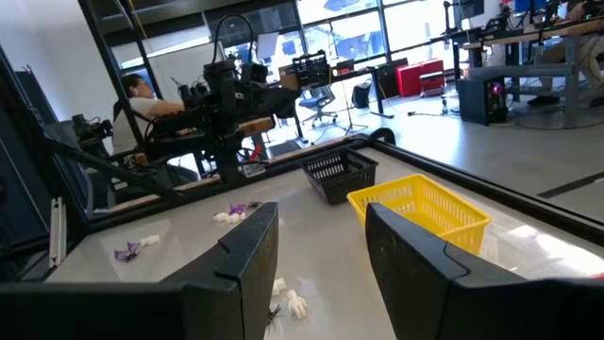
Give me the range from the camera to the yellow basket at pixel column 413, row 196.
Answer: 438 mm
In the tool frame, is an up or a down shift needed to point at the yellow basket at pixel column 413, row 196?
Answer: down
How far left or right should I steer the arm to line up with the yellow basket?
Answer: right by 148 mm
